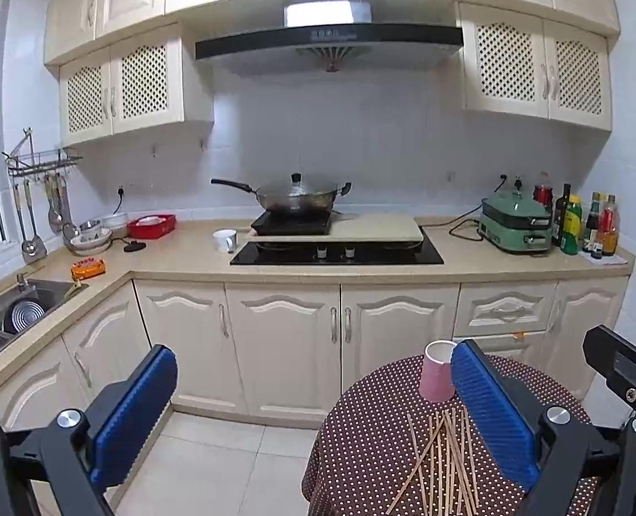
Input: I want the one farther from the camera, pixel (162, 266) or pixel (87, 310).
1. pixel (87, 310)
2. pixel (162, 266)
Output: 2.
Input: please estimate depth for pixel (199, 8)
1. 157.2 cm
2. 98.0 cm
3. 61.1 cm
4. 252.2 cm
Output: 2.
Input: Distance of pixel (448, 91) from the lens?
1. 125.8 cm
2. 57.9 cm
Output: 1.
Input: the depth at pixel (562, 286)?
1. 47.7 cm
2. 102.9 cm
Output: 2.
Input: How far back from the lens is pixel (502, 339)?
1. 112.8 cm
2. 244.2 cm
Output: 1.
